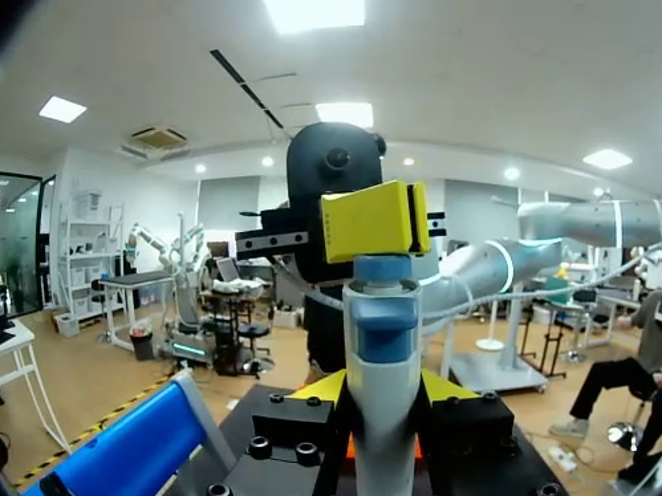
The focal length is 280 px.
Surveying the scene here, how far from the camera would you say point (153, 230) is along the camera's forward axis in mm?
4670

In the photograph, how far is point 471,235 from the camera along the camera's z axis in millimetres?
5084

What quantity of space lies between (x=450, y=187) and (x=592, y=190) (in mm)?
3108

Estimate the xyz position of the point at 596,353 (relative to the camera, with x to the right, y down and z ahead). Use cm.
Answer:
(313.0, 125.5, 206.9)

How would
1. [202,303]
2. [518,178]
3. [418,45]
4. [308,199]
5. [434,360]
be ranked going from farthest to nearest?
1. [518,178]
2. [202,303]
3. [434,360]
4. [418,45]
5. [308,199]

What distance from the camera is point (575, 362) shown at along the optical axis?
1987 millimetres

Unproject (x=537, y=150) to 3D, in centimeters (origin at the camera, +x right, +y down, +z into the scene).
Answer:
(281.7, -145.6, 300.4)

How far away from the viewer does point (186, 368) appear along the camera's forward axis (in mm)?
2193

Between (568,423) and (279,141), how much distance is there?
14.687ft

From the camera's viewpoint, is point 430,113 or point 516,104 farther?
point 430,113

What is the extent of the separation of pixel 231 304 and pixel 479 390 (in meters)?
2.482

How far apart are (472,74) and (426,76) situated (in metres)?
0.398

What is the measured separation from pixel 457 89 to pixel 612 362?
2.518 m

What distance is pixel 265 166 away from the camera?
4.878 meters

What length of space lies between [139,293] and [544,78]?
6236 millimetres

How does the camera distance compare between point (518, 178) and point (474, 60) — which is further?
point (518, 178)

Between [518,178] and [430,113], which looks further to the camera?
[518,178]

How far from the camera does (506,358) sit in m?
2.017

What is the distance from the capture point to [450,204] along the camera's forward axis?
514.9 cm

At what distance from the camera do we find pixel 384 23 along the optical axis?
1403mm

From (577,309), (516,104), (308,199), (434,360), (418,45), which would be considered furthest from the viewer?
(434,360)

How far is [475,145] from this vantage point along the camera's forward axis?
338.2 cm

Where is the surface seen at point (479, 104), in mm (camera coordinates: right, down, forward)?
(1405, -1485, 2268)
